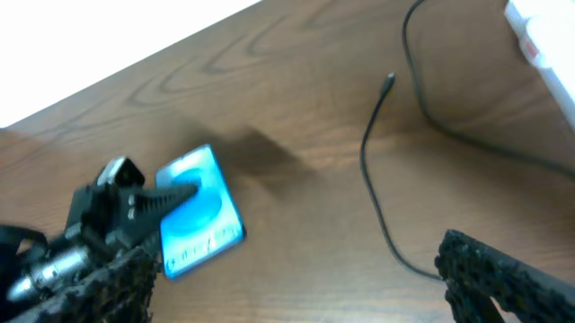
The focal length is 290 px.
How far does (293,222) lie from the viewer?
0.38m

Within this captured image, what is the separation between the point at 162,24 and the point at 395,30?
427 mm

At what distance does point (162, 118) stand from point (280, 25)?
27.8 cm

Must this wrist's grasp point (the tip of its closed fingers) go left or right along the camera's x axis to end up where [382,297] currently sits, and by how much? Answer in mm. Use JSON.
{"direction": "right", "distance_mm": 106}

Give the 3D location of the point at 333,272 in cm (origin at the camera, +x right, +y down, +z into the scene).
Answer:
(5.8, 13.3, 34.4)

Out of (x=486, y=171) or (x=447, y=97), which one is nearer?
(x=486, y=171)

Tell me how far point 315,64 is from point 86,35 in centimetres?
45.4

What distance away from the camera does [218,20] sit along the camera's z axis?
565 millimetres

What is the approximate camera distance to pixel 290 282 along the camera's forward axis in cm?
36.1

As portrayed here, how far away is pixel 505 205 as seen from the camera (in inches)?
11.60

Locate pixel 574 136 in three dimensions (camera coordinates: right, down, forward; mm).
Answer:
(289, -23, 288)

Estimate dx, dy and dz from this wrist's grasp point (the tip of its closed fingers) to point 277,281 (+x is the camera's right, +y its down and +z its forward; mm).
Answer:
(-9, 119, 274)

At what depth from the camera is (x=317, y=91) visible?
430 millimetres

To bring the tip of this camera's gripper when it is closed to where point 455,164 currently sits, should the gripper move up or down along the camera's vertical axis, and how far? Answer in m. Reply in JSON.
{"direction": "up", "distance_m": 0.030}

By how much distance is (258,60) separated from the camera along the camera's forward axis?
49.7 centimetres

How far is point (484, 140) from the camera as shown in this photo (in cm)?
32.0

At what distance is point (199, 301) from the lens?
40.4 centimetres

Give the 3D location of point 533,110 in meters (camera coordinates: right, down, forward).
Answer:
(0.267, -0.053, 0.310)

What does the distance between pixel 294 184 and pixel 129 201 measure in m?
0.20

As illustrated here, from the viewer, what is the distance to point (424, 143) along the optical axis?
34.6cm

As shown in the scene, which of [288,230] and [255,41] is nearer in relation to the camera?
[288,230]

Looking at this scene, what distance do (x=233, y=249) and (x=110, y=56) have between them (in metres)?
0.50

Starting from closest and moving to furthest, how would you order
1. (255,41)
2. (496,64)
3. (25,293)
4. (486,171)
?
(25,293) → (486,171) → (496,64) → (255,41)

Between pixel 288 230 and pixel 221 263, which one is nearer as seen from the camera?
pixel 288 230

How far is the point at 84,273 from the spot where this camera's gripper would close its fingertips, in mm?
241

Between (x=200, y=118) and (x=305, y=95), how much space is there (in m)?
0.20

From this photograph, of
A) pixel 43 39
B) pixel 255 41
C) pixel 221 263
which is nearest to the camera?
pixel 221 263
